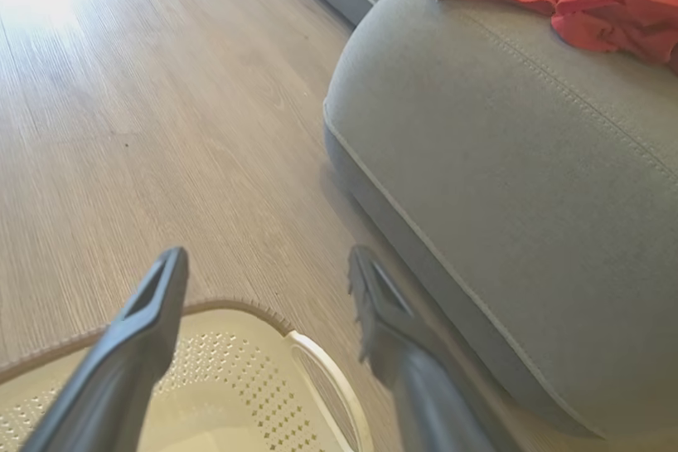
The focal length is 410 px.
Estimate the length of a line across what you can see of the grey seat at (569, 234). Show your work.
Real size ≈ 38.8 cm
Edges: (526, 406), (615, 54)
Size in pixels = √((615 − 526)² + (406 − 54)²) = 363 px
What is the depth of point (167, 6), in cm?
95.4
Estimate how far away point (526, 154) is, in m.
0.389
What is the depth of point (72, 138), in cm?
61.5
